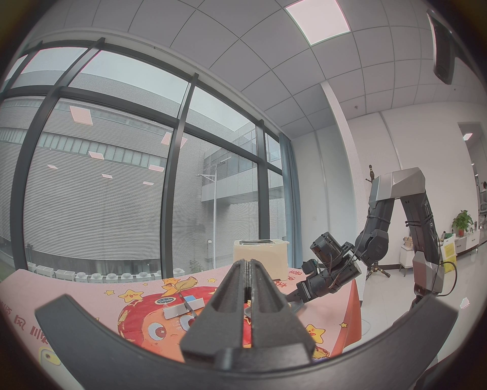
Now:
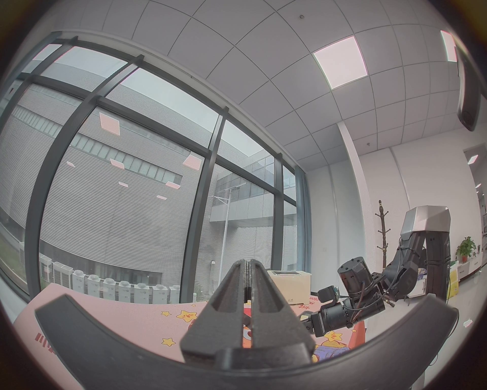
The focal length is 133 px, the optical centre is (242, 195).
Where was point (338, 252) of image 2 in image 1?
[328, 220]
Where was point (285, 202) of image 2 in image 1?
[270, 171]
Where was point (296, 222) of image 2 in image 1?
[283, 193]
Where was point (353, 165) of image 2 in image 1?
[340, 127]
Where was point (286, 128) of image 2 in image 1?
[265, 91]
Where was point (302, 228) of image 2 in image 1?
[290, 198]
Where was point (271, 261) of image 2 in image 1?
[258, 233]
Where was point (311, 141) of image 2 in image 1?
[294, 104]
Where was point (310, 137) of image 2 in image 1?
[292, 100]
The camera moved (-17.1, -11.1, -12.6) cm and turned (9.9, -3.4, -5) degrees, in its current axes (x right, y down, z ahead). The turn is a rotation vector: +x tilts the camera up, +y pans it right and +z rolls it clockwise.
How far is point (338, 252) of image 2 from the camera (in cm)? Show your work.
Same point in image 1: (328, 220)
Lens distortion: too large to triangulate
Depth by eye ≈ 203.5 cm
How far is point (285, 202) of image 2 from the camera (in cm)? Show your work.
Same point in image 1: (270, 171)
Lens distortion: small
Without the rotation = (270, 171) rotated by (-9.9, 3.4, 5) degrees = (279, 197)
Parallax in x = 279 - 285 = -6 px, too small to triangulate
Depth by eye ≈ 249.3 cm
